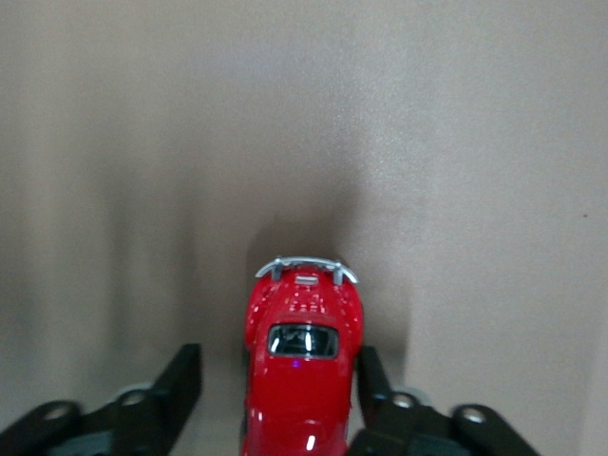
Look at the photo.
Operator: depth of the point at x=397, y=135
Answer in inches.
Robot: The point at x=397, y=135 sits about 5.8 in away.
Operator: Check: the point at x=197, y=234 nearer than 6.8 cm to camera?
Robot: No.
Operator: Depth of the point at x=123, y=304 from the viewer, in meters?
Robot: 0.157 m.
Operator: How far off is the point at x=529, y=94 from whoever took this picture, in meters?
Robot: It's about 0.145 m away.
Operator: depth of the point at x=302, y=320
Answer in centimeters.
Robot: It's about 12.1 cm away.
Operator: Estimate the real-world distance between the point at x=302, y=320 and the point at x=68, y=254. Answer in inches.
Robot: It comes to 4.1 in.
